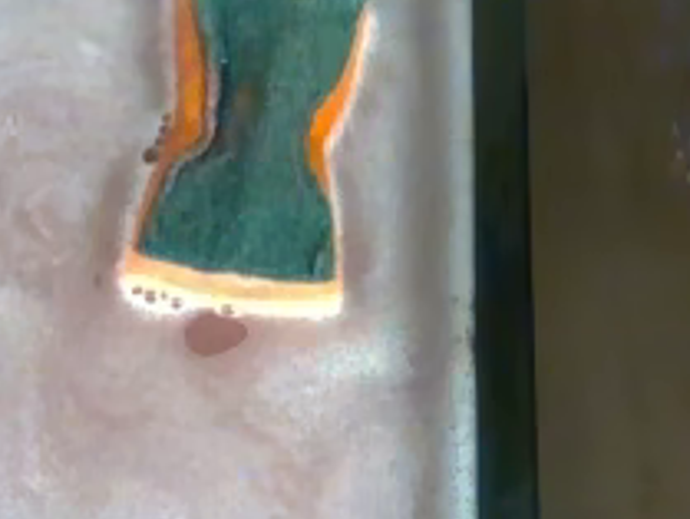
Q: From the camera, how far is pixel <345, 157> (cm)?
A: 30 cm
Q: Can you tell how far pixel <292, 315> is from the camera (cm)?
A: 28 cm
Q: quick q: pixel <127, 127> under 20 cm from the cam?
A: no
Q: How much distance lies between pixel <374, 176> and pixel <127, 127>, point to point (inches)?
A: 3 in
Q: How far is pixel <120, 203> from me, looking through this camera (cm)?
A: 28 cm
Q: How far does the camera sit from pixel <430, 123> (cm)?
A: 31 cm
